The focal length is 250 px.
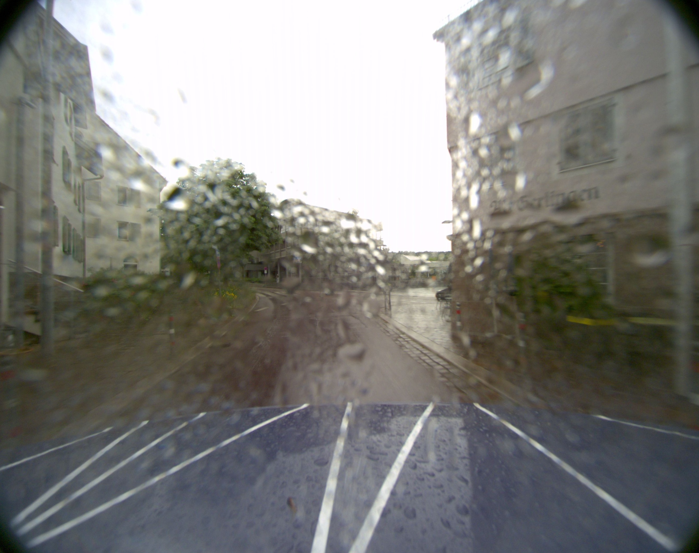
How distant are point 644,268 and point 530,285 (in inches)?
75.4

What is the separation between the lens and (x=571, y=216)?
204 inches

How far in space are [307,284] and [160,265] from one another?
20206 millimetres

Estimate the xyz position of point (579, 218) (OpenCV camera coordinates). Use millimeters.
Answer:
(4731, -1252, 5078)

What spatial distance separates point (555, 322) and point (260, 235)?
1485 cm

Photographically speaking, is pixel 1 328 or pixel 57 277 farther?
pixel 57 277

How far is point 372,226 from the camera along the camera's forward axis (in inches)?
2112

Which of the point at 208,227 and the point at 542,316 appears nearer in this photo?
the point at 542,316

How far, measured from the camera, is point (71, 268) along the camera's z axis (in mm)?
10921

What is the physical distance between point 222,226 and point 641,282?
16780 millimetres

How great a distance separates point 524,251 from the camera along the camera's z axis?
221 inches

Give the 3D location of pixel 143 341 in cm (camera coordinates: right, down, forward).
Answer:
(-557, 168, 659)

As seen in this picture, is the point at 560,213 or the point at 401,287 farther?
the point at 401,287

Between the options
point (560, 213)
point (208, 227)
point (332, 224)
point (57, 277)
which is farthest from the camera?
point (332, 224)

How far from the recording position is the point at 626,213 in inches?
184

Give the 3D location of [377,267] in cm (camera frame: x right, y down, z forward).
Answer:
(528, -240, 4894)

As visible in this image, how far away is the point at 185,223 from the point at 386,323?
13.5m

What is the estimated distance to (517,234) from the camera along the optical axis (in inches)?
223

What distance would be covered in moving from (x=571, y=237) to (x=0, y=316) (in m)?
11.2

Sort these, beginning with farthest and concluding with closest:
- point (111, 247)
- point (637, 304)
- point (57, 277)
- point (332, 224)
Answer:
point (332, 224)
point (111, 247)
point (57, 277)
point (637, 304)

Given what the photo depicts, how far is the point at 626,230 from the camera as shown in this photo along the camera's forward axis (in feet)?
15.2

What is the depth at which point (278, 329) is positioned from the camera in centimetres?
854

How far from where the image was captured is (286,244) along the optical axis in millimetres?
44208
